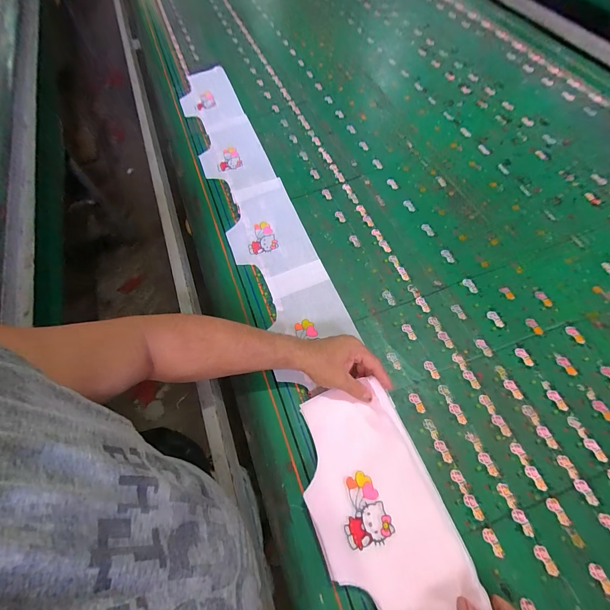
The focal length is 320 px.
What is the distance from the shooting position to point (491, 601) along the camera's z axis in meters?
0.390

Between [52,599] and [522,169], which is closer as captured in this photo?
[52,599]

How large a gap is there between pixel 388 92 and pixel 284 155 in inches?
15.66

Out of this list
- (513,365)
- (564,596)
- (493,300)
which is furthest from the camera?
(493,300)

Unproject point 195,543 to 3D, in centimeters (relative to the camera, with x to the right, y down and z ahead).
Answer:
(-10.7, 23.3, 30.8)

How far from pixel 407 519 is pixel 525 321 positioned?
1.288ft

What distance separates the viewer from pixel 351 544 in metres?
0.413

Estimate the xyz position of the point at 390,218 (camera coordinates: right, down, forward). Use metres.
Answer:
(0.194, -0.195, 0.712)

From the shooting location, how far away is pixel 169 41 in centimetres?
123.1

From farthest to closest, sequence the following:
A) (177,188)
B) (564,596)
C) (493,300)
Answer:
(177,188) > (493,300) > (564,596)

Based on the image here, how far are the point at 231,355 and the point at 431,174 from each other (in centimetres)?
63.6

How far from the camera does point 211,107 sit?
1.006 m

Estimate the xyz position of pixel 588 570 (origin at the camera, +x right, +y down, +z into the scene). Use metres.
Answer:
(0.364, 0.341, 0.405)

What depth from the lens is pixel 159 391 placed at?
1.530m

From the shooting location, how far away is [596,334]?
1.788 feet

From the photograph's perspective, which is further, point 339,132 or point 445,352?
point 339,132

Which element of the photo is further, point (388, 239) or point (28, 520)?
point (388, 239)

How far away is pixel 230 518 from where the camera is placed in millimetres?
378

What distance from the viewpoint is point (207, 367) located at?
45.2 cm

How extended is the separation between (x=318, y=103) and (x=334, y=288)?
641 millimetres

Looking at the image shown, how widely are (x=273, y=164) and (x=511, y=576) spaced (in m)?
0.909

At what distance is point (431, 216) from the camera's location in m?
0.701

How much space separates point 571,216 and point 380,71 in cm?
69.6
